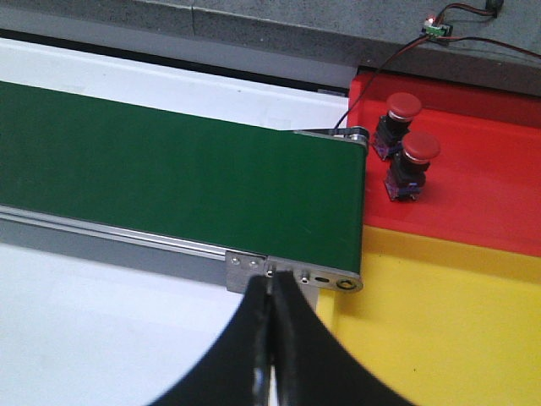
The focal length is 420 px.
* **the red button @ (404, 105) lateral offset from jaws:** 144 mm right
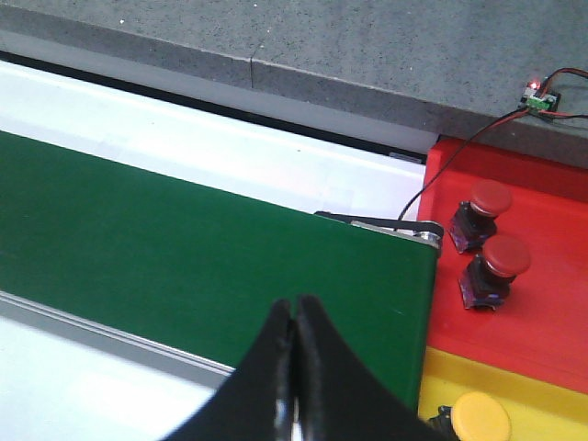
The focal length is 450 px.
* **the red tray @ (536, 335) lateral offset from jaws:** 213 mm right
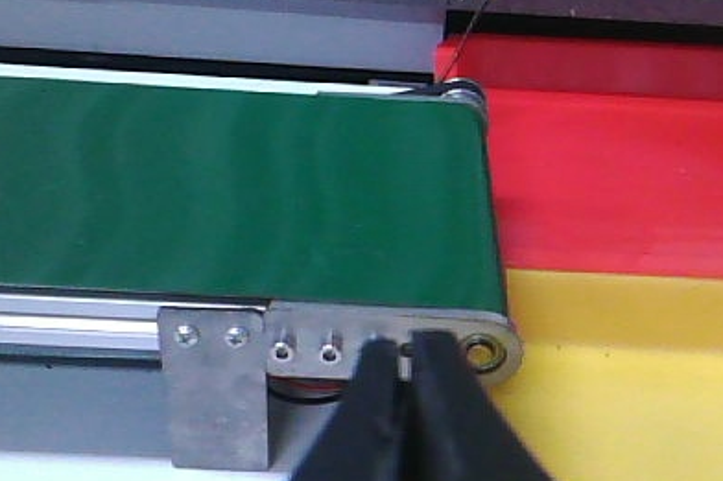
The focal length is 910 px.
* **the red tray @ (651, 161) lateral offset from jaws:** 136 mm right
